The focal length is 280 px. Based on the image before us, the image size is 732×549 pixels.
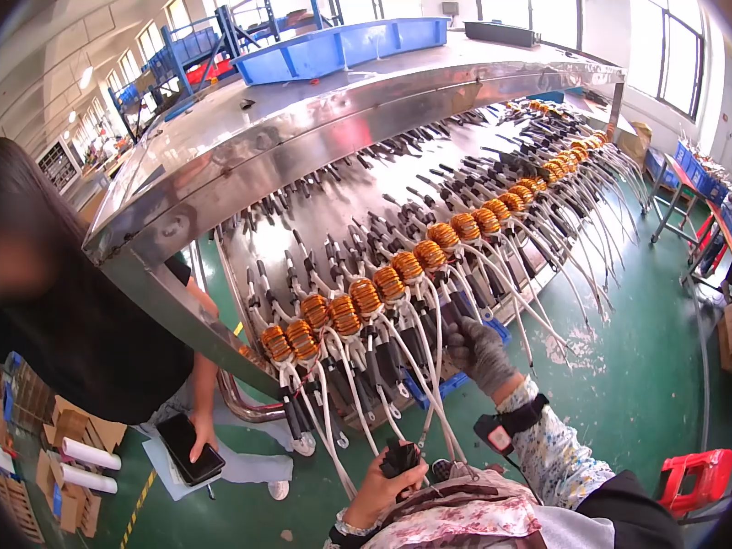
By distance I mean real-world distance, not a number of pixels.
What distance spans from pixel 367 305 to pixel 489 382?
0.233 metres

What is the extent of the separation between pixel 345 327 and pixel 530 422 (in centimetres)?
32.2

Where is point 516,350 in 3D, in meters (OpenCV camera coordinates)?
(0.797, 0.404, 1.304)

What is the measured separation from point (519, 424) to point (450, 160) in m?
0.796

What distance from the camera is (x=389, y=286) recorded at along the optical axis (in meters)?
0.481

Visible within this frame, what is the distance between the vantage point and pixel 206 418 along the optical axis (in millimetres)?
414

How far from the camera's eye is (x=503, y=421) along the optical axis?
30.1 centimetres

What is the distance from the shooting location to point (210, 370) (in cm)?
46.9

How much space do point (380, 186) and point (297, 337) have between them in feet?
1.851

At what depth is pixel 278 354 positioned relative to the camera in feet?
1.437

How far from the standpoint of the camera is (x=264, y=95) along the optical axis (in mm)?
346

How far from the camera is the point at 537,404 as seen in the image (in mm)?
294

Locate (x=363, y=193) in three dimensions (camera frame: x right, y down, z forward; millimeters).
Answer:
(-8, -244, 826)

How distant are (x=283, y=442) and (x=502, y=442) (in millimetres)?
1162

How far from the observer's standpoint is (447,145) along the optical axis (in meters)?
0.894

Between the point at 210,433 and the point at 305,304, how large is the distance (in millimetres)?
316

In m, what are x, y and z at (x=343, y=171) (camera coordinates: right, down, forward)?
(-0.074, -0.339, 0.881)

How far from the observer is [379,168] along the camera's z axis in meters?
0.941
